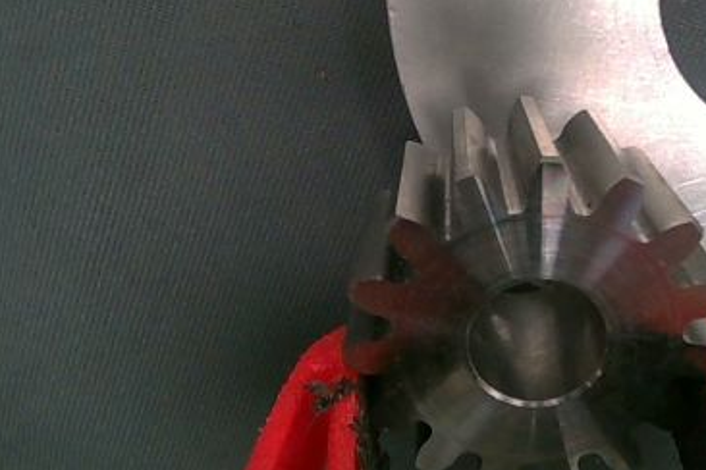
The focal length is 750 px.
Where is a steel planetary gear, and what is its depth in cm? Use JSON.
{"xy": [535, 287], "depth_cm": 8.1}
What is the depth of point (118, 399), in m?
0.157
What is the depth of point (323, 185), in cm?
13.9
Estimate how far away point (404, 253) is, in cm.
7.6
